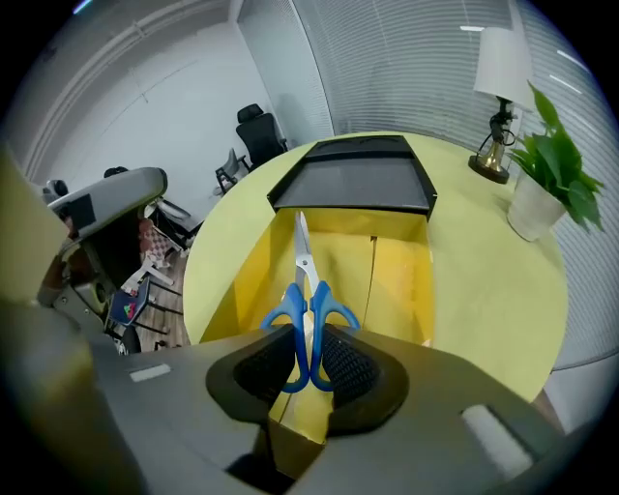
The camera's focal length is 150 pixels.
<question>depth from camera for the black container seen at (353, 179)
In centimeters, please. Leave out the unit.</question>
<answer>19.4</answer>
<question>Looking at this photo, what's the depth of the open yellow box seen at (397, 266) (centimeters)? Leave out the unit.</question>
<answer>16.1</answer>
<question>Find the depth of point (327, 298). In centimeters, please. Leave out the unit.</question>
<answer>10.7</answer>
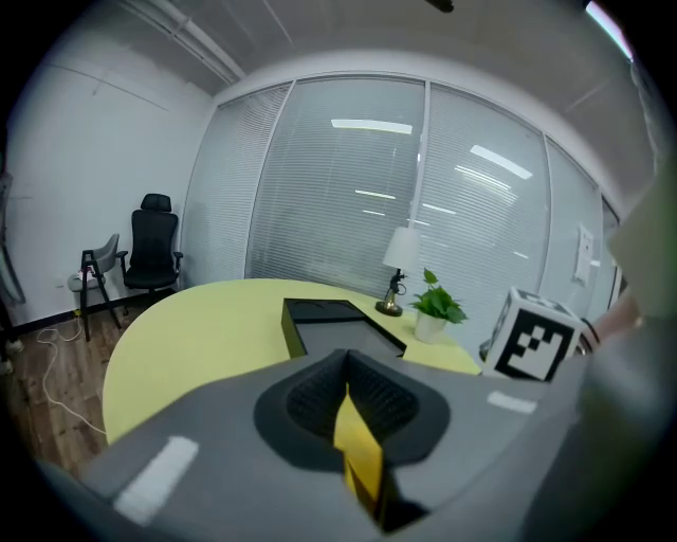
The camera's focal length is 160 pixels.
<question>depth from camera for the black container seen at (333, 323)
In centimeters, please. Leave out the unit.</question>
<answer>35.6</answer>
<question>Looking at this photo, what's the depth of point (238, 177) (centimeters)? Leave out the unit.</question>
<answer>105.3</answer>
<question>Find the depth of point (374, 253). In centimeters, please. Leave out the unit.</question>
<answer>91.0</answer>
